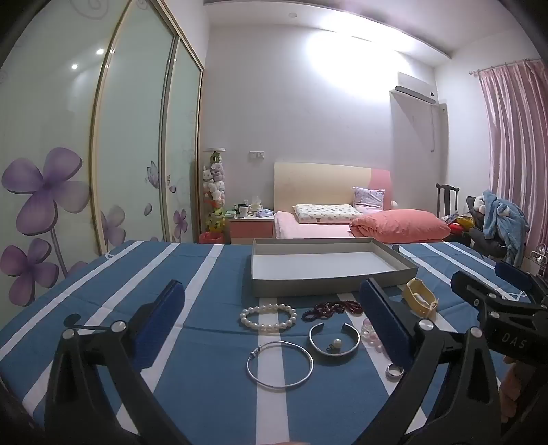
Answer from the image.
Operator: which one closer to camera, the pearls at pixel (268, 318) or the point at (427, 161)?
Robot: pearls at pixel (268, 318)
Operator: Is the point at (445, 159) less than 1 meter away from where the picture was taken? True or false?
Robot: false
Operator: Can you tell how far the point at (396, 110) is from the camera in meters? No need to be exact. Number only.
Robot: 2.2
